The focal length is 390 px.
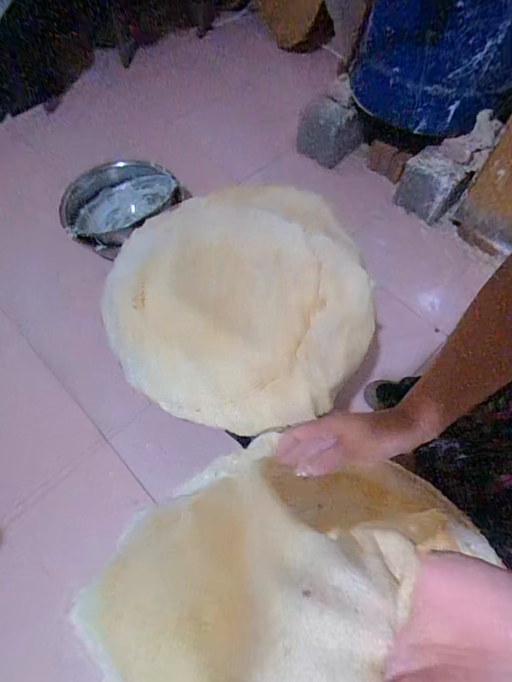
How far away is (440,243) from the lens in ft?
4.443

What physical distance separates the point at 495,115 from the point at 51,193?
1.415m

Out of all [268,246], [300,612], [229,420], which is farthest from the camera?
[268,246]

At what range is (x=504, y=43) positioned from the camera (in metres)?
1.004

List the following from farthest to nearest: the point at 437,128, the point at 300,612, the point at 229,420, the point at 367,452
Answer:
1. the point at 437,128
2. the point at 229,420
3. the point at 367,452
4. the point at 300,612

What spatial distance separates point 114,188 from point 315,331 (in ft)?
3.213

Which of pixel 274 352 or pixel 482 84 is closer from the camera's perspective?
pixel 274 352

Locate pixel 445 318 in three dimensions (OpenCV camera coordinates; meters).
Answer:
(0.623, -0.073, 1.267)

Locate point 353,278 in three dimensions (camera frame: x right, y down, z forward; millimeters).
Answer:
(189, -122, 749)

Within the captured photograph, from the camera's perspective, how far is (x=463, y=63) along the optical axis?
3.337ft

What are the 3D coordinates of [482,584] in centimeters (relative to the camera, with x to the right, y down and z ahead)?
(10.1, 10.8, 17.2)

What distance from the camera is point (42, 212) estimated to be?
4.286ft

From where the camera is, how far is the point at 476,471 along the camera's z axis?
568mm

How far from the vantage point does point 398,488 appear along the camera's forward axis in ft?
1.912

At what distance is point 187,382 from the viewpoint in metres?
0.653

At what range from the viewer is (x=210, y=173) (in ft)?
4.783

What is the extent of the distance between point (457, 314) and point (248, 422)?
3.113 feet

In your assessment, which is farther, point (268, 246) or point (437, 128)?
point (437, 128)

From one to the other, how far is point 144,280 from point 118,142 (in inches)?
28.71

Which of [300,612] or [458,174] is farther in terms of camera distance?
[458,174]

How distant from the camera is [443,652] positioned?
0.165 m

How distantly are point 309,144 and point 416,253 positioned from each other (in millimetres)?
563

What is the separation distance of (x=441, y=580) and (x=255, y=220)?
71.2 centimetres
